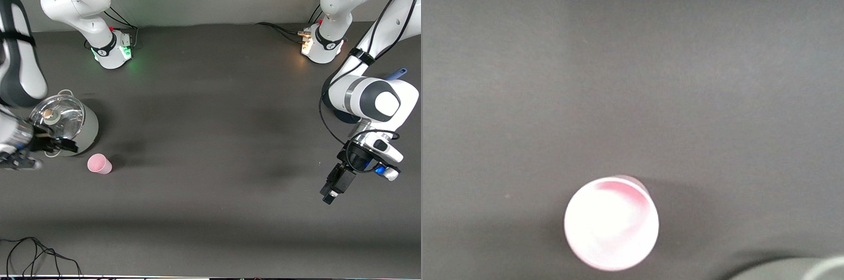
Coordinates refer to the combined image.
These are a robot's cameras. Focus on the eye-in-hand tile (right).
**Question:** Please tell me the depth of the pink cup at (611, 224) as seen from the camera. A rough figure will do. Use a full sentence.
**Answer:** The pink cup at (611, 224) is at a depth of 0.39 metres.

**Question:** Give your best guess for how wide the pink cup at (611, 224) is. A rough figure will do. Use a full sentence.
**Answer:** The pink cup at (611, 224) measures 0.08 metres across.

